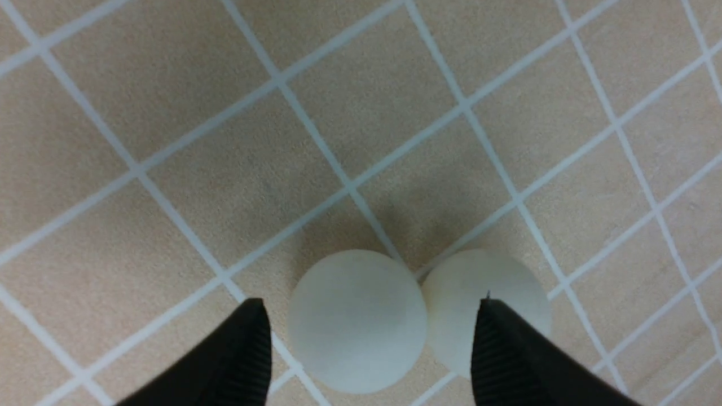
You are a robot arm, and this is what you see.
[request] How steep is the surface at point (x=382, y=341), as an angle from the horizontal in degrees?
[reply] 3°
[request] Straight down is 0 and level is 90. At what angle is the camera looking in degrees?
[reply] 18°
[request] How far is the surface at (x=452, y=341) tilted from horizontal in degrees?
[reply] 49°
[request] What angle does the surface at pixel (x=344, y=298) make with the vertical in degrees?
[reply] 64°
